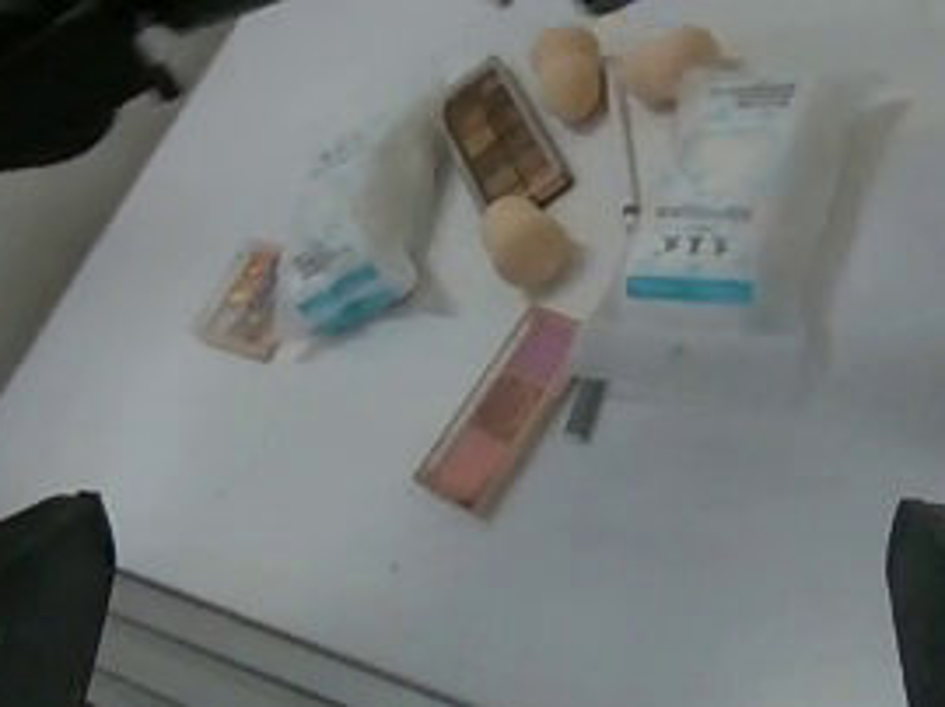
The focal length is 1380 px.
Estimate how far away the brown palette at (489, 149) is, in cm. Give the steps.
Real span ≈ 5.1 cm
Endpoints: (460, 167), (538, 120)
Apparent span = sqrt((538 - 460)^2 + (167 - 120)^2) = 91 px
Depth = focal length * real span / apparent span = 1380 * 5.1 / 91 = 77.3 cm
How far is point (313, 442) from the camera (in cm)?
72.0
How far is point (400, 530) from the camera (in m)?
0.65
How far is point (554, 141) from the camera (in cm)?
74.6
